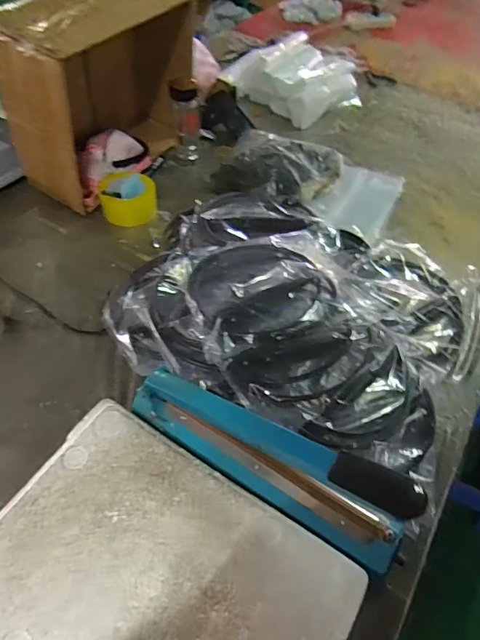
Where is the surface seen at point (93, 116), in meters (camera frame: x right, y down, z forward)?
(-0.341, -0.473, 1.007)

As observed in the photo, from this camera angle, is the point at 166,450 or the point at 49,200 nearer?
the point at 166,450

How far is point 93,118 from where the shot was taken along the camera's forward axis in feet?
3.31

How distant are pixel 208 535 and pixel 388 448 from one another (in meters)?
0.26

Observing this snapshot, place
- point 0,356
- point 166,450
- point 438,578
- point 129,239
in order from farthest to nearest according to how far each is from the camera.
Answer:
point 438,578 → point 129,239 → point 0,356 → point 166,450

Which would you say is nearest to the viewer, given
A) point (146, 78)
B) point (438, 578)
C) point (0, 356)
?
point (0, 356)

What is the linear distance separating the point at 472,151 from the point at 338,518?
44.75 inches

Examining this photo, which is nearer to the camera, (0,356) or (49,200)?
(0,356)

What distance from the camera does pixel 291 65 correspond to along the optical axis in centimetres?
126.5

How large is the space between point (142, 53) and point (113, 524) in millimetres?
1065

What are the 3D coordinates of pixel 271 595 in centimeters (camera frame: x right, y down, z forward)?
(3.5, 30.3, 47.7)

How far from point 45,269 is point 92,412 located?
369 mm

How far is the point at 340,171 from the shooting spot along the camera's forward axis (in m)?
1.04

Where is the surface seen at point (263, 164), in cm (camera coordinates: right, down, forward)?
(5.4, -35.3, 98.0)

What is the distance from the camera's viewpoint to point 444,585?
136.7cm

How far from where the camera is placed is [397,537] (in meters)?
0.50

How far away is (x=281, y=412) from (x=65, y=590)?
323 millimetres

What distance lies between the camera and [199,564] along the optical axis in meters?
0.49

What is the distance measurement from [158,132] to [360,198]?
0.53 metres

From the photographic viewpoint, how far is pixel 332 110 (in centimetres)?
125.0

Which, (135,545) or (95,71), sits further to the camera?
(95,71)

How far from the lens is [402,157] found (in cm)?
115.2

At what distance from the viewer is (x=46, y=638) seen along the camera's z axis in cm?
44.0
